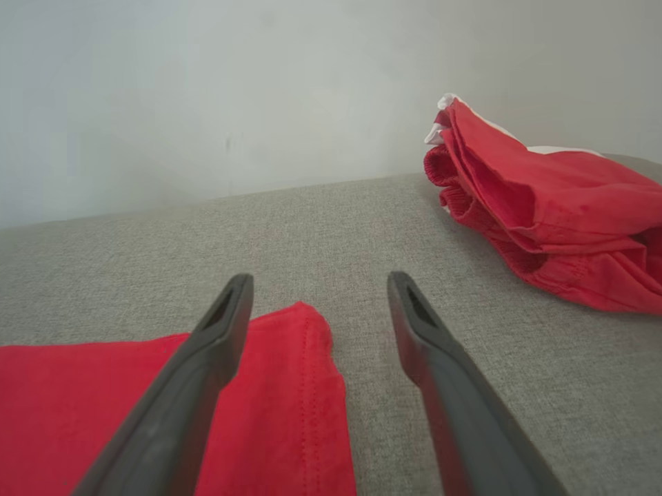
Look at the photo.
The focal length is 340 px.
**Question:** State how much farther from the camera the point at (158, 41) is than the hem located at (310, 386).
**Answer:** 21.0cm

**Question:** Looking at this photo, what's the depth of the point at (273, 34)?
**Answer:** 34.7cm

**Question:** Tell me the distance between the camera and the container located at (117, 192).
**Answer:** I don't see any container in this image.

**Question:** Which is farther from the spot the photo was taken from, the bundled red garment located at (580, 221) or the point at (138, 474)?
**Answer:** The bundled red garment located at (580, 221)

